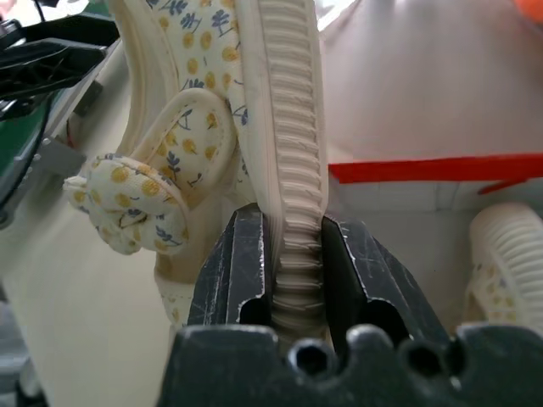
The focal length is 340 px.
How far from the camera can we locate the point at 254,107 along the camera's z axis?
8.6 centimetres

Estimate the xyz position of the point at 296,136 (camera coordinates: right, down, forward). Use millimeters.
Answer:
(7, -18, 88)

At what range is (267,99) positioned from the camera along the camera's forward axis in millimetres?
87

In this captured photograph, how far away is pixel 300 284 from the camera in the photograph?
0.082 m

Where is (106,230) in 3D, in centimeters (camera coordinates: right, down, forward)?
(-5.9, 0.9, 12.2)

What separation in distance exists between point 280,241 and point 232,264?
20 millimetres

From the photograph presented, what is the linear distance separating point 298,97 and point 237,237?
0.041 meters

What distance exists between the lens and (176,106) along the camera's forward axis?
0.376 ft

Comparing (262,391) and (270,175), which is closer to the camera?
(262,391)

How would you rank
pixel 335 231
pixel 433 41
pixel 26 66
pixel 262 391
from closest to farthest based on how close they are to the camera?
pixel 262 391 < pixel 335 231 < pixel 26 66 < pixel 433 41

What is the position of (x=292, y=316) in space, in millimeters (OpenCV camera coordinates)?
(6, 27, 80)

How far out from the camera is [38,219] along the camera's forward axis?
0.425m

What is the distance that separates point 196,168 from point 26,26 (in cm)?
18.8

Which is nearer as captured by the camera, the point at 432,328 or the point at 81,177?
the point at 432,328

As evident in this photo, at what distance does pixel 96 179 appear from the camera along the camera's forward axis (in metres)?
0.109

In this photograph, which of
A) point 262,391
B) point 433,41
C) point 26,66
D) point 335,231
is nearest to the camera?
point 262,391

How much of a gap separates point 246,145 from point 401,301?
2.08 inches

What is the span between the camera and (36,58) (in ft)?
0.584

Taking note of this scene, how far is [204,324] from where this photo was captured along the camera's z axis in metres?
0.058

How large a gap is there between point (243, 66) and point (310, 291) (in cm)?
6.1

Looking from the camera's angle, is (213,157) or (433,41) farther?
(433,41)

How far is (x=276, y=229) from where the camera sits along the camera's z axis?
8.4cm

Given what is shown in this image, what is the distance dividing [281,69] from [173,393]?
77 millimetres
